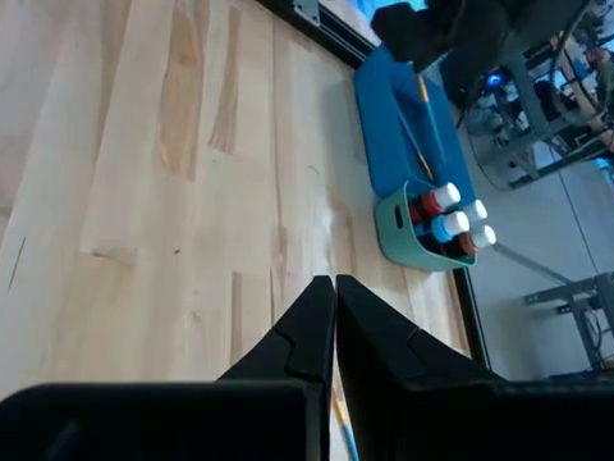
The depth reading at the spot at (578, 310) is 119 in.
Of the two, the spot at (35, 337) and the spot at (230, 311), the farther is the spot at (230, 311).
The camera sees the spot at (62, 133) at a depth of 13 in.
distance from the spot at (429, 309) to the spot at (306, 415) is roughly 23 in
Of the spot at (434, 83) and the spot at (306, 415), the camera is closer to the spot at (306, 415).
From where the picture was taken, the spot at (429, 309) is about 23 in away.
